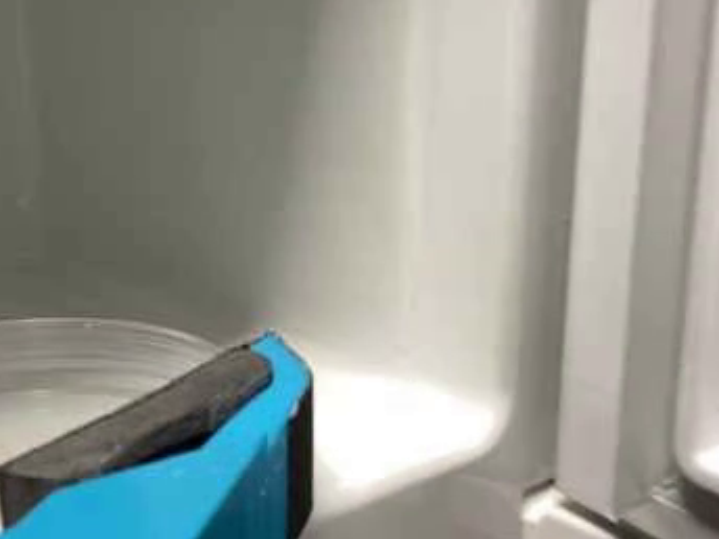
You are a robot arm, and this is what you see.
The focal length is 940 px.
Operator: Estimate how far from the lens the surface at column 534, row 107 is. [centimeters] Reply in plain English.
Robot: The z-distance from the camera to the surface at column 534, row 107 is 20.6 cm.
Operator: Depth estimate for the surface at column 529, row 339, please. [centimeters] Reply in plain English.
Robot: The z-distance from the camera to the surface at column 529, row 339 is 22.0 cm.
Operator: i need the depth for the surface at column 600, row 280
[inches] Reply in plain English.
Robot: The surface at column 600, row 280 sits 8.2 in from the camera.
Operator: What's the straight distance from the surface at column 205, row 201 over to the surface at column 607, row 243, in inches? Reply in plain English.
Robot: Measured point to point, the surface at column 205, row 201 and the surface at column 607, row 243 are 5.6 in apart.
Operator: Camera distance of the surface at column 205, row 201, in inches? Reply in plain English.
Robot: The distance from the camera to the surface at column 205, row 201 is 12.0 in.
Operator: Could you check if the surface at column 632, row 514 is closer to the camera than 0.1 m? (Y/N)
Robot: N.
